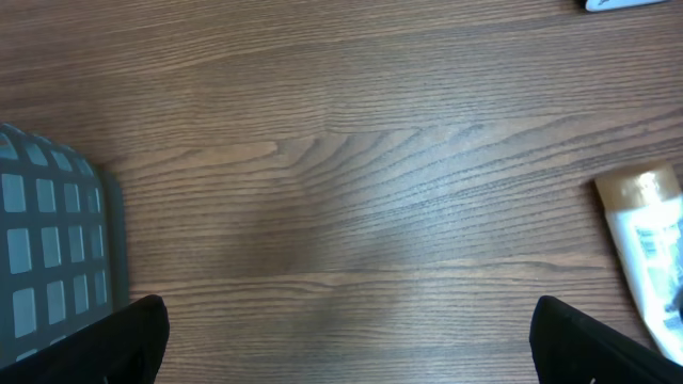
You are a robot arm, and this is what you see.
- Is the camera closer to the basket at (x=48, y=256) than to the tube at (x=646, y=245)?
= yes
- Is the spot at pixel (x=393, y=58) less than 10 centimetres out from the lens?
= no
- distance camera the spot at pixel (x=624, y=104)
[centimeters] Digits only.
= 30.2
